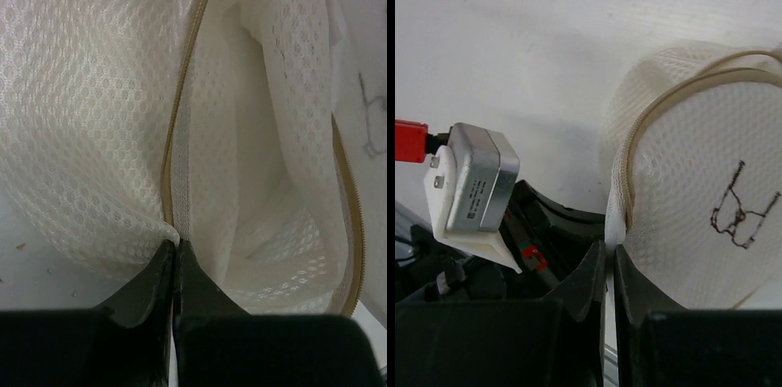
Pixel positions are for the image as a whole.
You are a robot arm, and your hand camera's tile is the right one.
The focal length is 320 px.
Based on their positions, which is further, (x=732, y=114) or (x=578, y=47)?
(x=578, y=47)

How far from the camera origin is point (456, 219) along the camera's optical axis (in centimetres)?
15.2

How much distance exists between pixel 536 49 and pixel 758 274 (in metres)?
0.27

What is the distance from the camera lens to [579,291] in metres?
0.09

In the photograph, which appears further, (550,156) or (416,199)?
(416,199)

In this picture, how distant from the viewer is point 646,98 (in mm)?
243

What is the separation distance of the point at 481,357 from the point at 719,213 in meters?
0.15

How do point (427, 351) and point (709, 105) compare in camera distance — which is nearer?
point (427, 351)

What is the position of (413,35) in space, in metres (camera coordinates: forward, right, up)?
(0.414, -0.219, 0.199)

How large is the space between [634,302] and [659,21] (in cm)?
22.1

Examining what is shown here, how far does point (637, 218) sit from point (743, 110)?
0.241ft

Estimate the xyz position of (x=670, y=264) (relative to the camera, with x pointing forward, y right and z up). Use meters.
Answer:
(0.159, 0.042, -0.036)

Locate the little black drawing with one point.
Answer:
(743, 211)

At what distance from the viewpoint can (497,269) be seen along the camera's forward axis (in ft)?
0.66

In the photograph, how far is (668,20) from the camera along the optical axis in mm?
226

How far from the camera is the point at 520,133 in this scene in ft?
1.15

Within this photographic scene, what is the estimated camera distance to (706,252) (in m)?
0.17

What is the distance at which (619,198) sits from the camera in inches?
5.49
